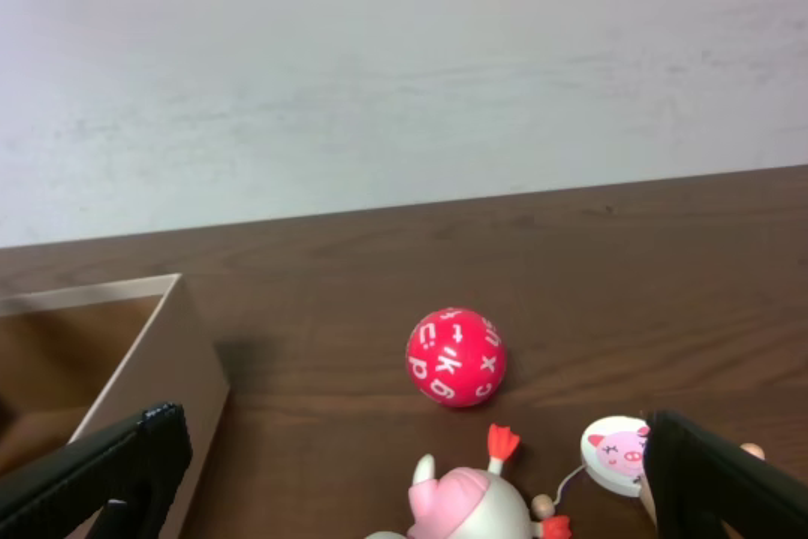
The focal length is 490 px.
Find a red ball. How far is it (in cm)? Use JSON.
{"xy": [455, 349], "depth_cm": 28.4}
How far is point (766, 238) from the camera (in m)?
0.445
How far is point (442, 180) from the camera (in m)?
0.599
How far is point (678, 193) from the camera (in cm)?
54.7
